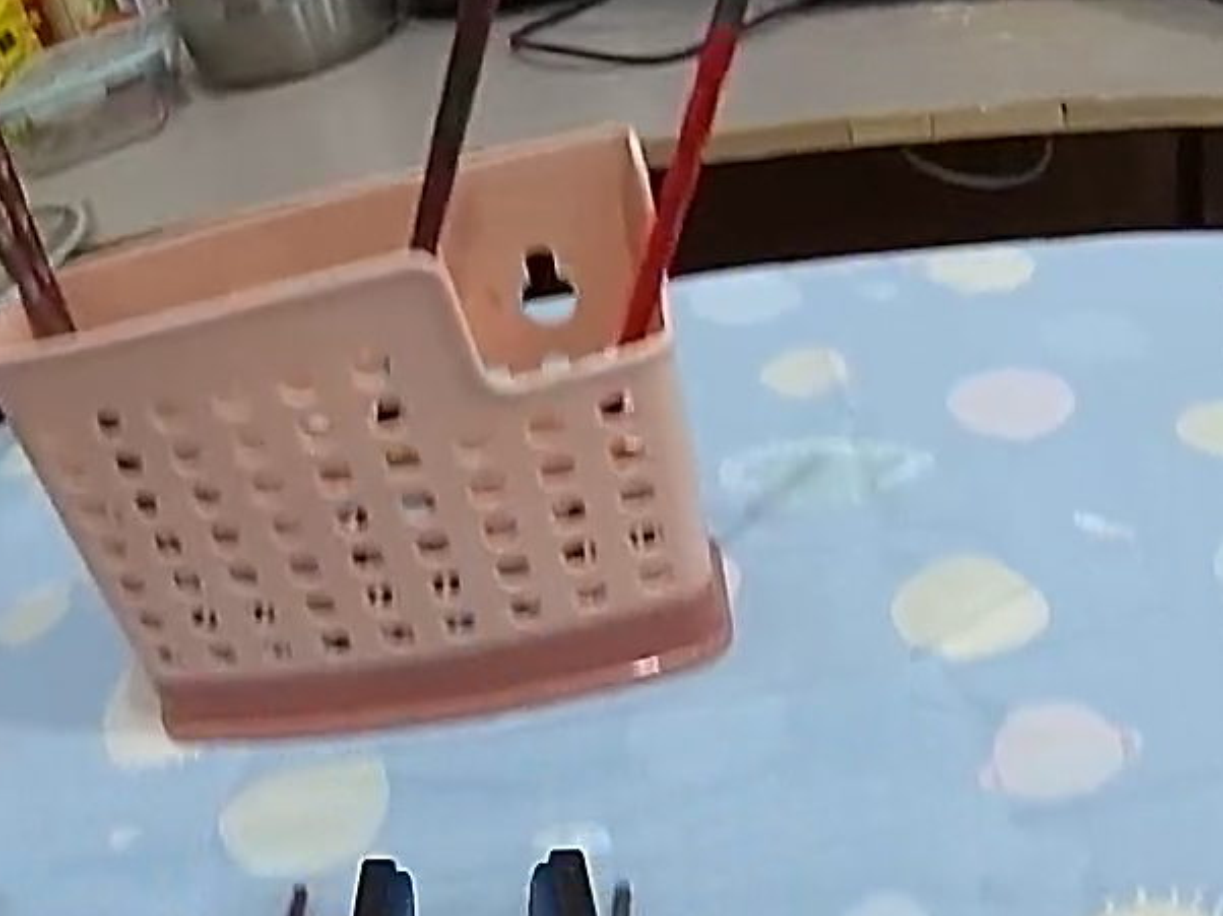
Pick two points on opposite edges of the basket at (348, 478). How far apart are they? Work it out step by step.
True span ≈ 15.9 cm
Edge pixels: (294, 202), (422, 719)
Apparent span = √((422 - 294)² + (719 - 202)²) = 533 px
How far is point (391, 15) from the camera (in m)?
0.93
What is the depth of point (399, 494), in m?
0.34
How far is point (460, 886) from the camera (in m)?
0.33
